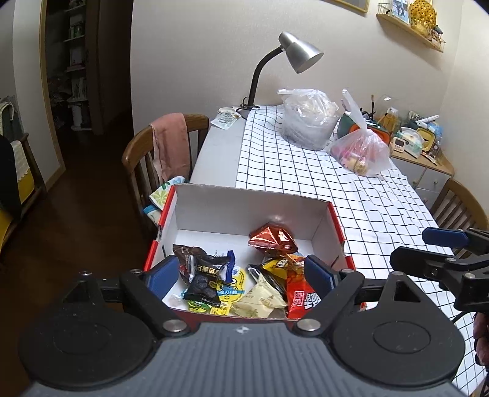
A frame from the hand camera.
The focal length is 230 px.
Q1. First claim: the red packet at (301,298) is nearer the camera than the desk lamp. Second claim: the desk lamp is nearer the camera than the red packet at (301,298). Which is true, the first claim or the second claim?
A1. the first claim

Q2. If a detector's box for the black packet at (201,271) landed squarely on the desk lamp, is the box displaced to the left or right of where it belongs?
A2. right

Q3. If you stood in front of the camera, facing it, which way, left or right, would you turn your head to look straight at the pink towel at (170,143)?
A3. right

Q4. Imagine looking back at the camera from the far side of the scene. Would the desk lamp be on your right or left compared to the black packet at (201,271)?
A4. left

